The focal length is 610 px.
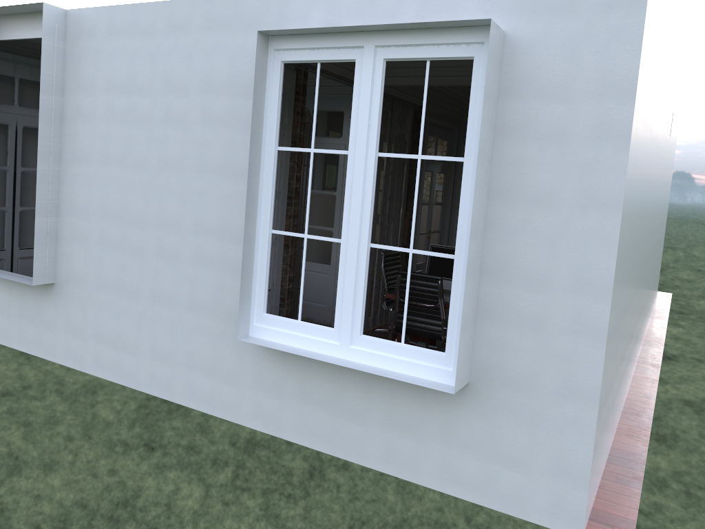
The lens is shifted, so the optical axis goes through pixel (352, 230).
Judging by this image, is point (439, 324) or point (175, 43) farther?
point (439, 324)

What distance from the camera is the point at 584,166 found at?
10.4ft

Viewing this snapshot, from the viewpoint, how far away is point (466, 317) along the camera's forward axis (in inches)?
131

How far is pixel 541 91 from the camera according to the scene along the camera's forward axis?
3273 millimetres

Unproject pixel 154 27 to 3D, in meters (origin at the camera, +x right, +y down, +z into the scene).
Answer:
(-1.50, -1.54, 4.62)

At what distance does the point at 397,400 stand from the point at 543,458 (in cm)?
89

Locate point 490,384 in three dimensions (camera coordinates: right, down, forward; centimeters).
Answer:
(78, 88, 347)

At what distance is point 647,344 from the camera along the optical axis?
7.80 meters

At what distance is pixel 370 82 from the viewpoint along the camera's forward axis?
3.61m

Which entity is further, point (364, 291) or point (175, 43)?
point (175, 43)

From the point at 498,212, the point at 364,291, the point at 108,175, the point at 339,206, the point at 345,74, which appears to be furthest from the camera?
the point at 339,206

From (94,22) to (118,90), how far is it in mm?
631

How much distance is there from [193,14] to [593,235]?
124 inches

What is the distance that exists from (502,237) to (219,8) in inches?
101

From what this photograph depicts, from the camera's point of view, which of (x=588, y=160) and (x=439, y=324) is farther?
(x=439, y=324)

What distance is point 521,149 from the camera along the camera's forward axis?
3.33m

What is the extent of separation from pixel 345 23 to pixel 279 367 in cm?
231

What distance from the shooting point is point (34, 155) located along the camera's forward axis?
709 centimetres

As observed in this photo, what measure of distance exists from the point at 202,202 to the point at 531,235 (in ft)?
7.79

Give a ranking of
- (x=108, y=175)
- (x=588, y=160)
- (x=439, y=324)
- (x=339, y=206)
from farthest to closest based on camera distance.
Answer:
(x=339, y=206)
(x=439, y=324)
(x=108, y=175)
(x=588, y=160)

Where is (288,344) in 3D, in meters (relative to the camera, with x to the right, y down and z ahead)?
(-0.42, 0.74, 3.96)

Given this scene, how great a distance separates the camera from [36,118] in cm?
670

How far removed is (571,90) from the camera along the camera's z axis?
3201 millimetres
